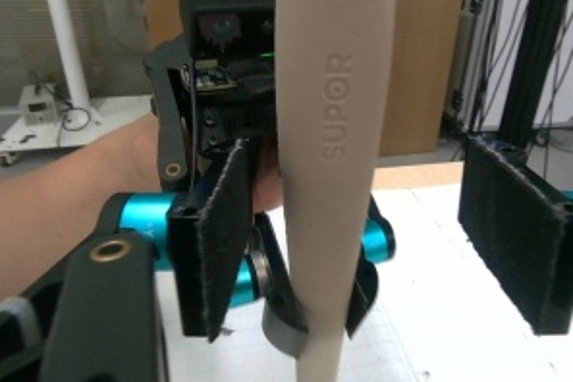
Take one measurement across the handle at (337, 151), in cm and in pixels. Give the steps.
True span ~ 2.1 cm
Endpoints: (278, 150), (377, 153)
Span in the image = sqrt((377 - 278)**2 + (153 - 150)**2) = 99 px
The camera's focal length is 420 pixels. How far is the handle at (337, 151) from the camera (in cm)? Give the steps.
Distance from the camera = focal length * true span / span in the image = 420 * 2.1 / 99 = 8.9 cm
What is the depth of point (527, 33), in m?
1.33
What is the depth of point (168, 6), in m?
1.65
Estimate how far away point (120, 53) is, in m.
2.57
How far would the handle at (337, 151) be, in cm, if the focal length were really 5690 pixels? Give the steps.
Distance from the camera = focal length * true span / span in the image = 5690 * 2.1 / 99 = 120.7 cm
